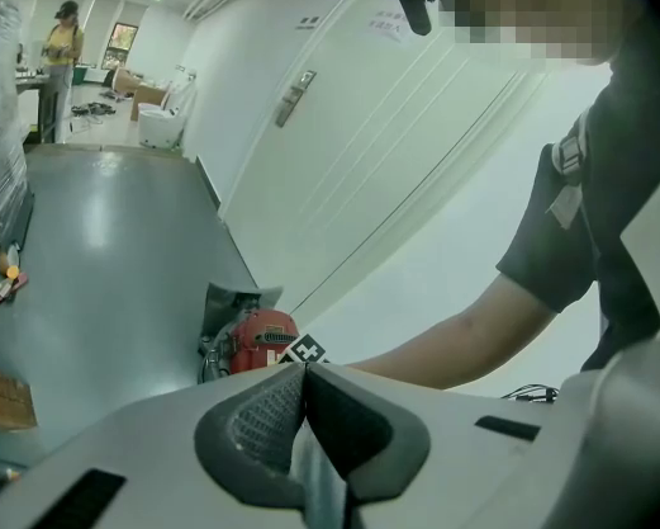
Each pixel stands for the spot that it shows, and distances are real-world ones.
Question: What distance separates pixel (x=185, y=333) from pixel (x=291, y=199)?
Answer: It comes to 82.7 centimeters.

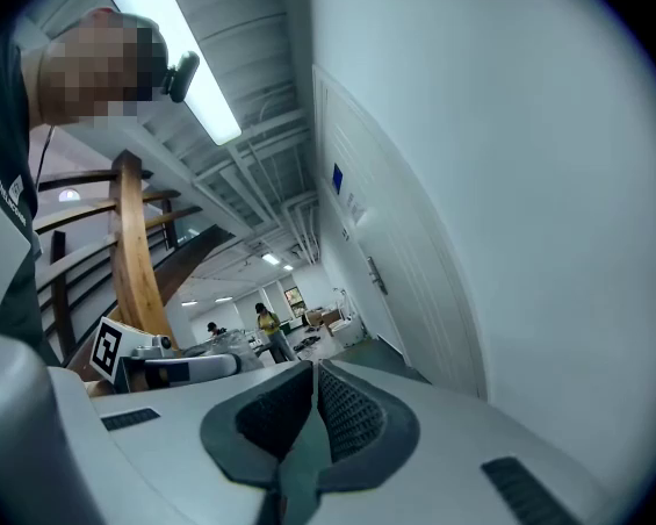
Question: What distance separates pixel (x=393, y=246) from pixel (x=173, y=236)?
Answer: It comes to 384.2 centimeters.

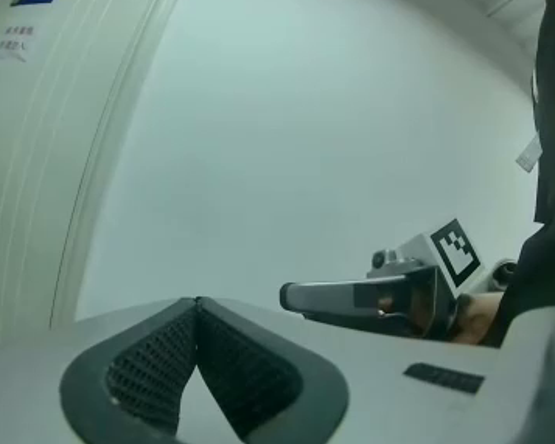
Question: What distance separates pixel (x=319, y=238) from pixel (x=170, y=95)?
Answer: It comes to 67.0 centimeters.

